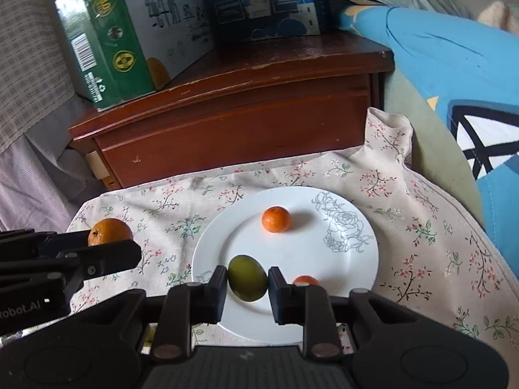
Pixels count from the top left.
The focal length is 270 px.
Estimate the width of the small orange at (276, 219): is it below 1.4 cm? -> No
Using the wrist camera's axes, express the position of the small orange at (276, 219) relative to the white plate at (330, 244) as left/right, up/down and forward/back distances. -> Left 6.0 cm, up 2.7 cm, forward 1.4 cm
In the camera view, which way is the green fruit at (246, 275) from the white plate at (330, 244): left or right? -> Left
